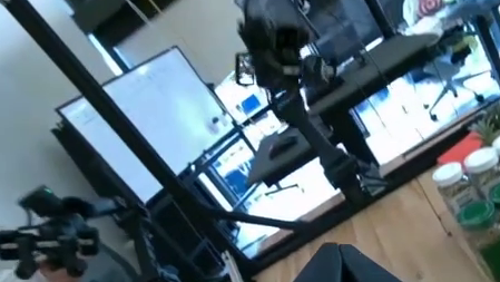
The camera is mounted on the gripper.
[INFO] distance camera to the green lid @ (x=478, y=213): 42.2 cm
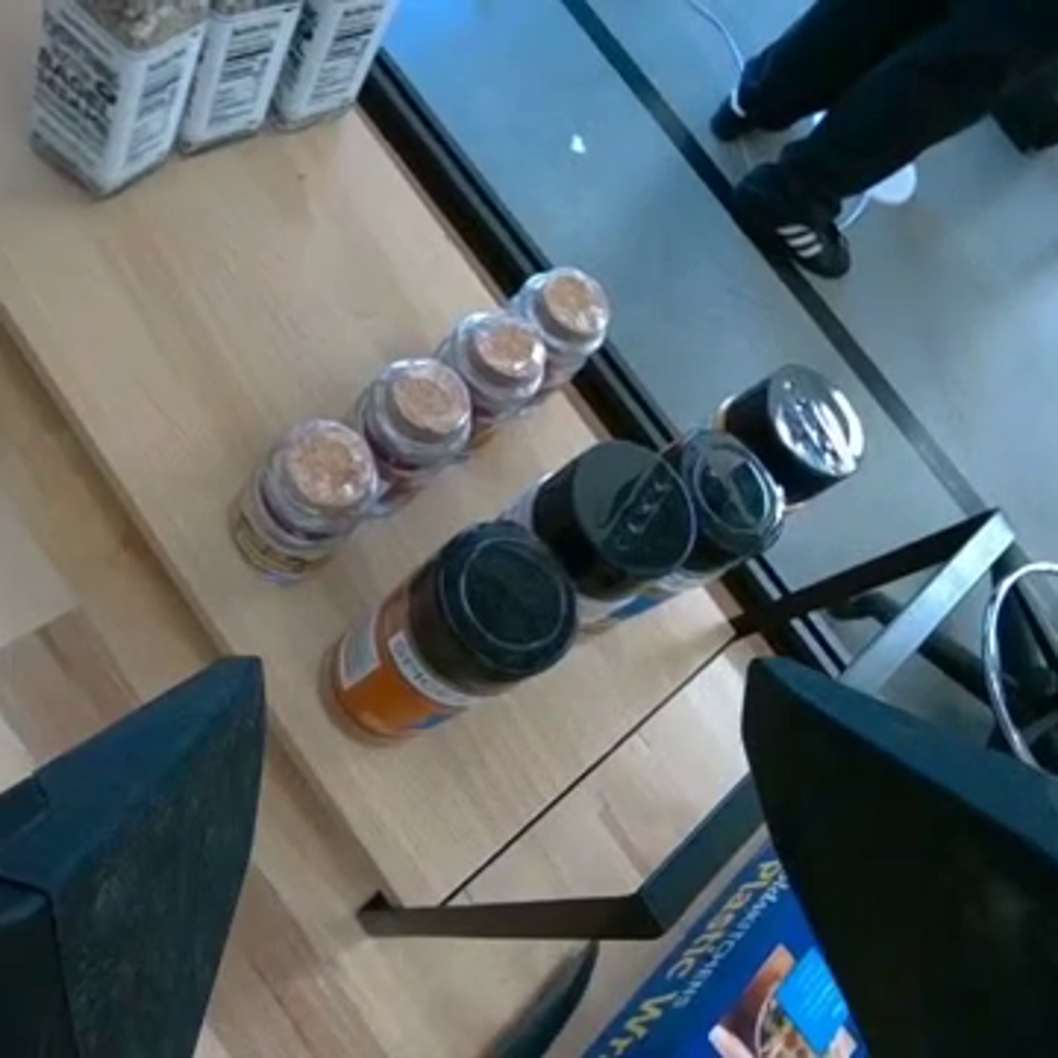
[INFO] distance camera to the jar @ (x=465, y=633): 24.8 cm
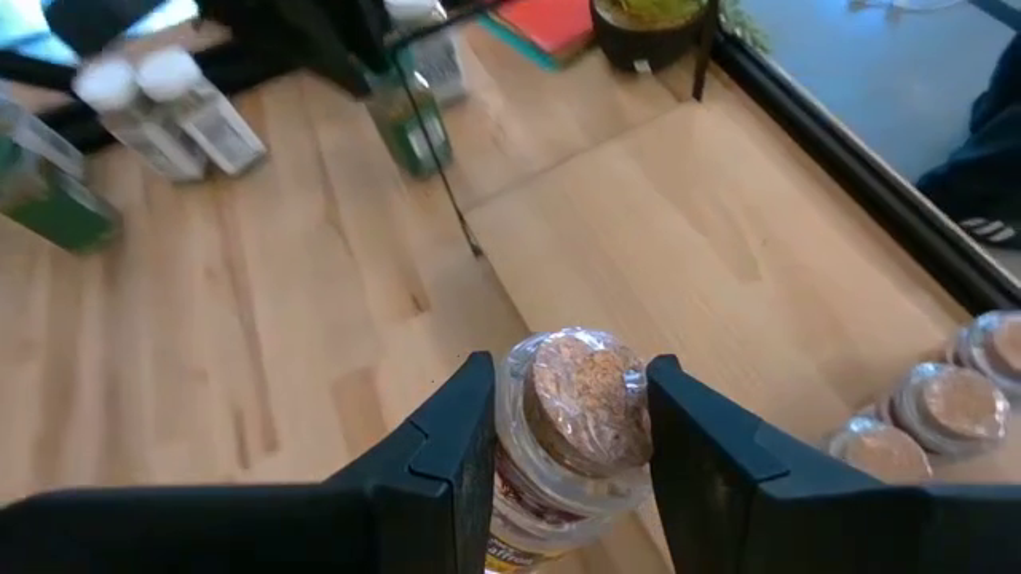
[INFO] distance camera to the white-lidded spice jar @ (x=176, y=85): 39.6 cm
